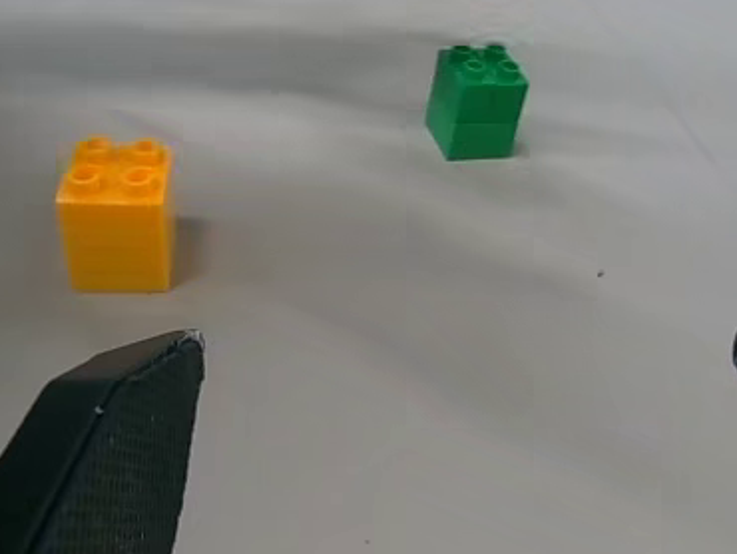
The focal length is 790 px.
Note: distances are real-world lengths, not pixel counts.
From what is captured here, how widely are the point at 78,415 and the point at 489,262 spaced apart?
0.233m

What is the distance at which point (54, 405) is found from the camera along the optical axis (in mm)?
73

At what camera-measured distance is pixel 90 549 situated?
0.068 metres

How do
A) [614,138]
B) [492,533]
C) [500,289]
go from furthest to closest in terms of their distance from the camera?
[614,138], [500,289], [492,533]

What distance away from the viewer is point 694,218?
1.092 ft

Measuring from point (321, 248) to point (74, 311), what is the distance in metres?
0.086

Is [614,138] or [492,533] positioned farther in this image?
[614,138]

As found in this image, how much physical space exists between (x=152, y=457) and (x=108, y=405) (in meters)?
0.012

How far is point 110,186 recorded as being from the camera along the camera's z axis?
0.245 m

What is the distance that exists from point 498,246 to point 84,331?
0.151 meters

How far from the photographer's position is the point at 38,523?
0.201ft

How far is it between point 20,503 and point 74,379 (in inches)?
0.67

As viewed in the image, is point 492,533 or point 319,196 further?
point 319,196

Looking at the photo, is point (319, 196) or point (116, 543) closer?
point (116, 543)

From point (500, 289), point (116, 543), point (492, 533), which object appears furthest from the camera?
point (500, 289)

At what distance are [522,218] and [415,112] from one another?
0.265 feet

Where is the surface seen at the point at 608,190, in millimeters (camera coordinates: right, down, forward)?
(105, -38, 339)

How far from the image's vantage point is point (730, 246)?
0.322m

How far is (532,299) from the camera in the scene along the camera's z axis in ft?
0.920

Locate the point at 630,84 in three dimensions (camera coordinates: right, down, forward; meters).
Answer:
(0.140, -0.103, 0.413)

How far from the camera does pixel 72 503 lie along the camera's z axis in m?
0.065

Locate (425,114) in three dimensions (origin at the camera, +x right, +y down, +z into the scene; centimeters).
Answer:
(2.6, -7.5, 36.2)

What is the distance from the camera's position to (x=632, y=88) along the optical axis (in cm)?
41.2
